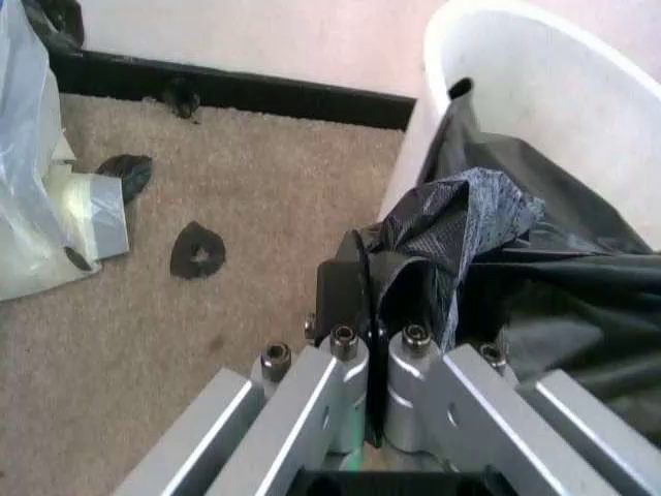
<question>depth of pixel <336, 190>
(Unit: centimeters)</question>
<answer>About 53.5 centimeters.</answer>
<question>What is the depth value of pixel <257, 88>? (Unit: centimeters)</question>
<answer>54.0 centimeters.</answer>
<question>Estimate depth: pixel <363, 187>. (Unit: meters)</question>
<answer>The camera is 0.554 meters from pixel <363, 187>.</answer>
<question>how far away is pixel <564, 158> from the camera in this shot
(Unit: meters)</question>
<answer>Its depth is about 0.336 meters.</answer>
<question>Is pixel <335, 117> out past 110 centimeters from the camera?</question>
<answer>no</answer>
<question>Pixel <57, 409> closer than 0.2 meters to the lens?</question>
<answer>no</answer>
